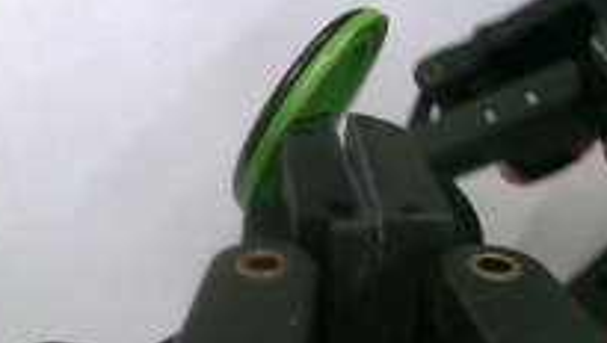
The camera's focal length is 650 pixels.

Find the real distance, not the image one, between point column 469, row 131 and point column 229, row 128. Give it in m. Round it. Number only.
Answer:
0.13
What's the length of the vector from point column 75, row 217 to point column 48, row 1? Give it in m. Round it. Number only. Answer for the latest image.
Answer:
0.12
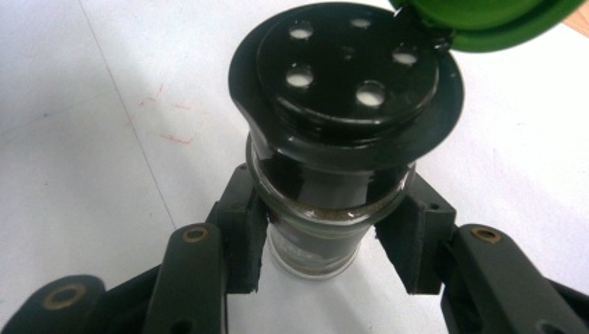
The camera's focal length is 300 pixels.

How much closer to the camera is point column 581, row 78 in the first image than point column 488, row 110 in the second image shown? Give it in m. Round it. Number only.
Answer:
0.03
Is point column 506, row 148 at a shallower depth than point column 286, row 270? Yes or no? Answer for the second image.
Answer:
No.
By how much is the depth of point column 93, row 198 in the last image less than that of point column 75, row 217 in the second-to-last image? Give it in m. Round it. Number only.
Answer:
0.08
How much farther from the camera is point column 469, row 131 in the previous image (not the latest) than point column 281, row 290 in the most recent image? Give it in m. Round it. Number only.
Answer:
0.02
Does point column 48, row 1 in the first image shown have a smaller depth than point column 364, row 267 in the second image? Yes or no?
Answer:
No.
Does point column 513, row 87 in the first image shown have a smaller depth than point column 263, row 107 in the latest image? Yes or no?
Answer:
No.
